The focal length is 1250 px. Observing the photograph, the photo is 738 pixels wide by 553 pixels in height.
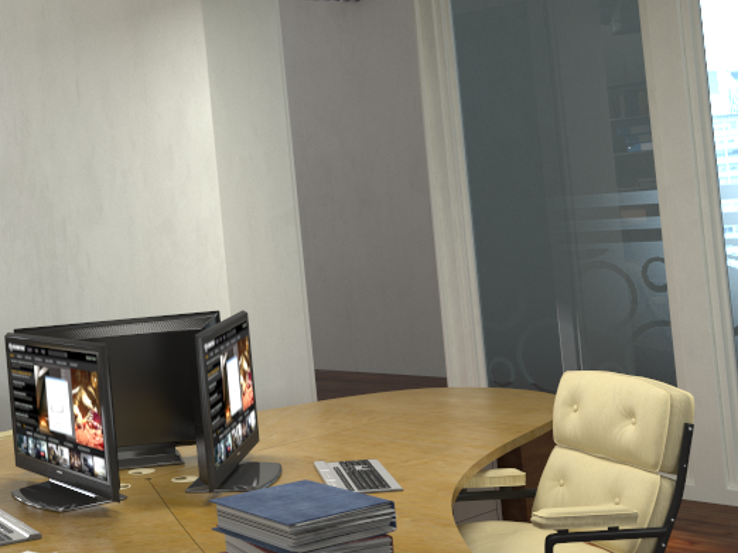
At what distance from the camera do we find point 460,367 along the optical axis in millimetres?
7824

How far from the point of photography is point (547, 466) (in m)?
4.76

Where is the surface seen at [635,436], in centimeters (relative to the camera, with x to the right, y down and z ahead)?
(82, 50, 436)

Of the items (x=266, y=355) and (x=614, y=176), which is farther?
(x=614, y=176)

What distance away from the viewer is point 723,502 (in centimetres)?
689

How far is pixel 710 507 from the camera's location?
6.85 metres

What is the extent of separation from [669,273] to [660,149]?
64 cm

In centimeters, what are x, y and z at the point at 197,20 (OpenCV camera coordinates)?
(-86, -132, 639)

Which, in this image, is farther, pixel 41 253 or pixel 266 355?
pixel 41 253

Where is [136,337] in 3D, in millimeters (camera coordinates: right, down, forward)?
(-880, 240, 4781)

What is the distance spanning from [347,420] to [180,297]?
1560 mm

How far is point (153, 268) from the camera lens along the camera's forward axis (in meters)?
6.82

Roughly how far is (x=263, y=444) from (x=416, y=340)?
6.74 metres

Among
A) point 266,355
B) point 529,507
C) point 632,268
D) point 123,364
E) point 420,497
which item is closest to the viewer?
point 420,497

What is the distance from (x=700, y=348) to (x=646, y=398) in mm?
2614

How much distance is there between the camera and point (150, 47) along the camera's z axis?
21.8 ft

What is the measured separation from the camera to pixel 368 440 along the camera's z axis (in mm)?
5065

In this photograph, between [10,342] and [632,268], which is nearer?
[10,342]

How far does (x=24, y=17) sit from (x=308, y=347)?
266 centimetres

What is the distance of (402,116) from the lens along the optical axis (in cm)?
1158

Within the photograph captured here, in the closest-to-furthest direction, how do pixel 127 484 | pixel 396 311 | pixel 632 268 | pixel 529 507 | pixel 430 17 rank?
pixel 127 484, pixel 529 507, pixel 632 268, pixel 430 17, pixel 396 311

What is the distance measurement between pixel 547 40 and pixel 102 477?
4.21 meters

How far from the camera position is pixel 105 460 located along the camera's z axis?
401 centimetres
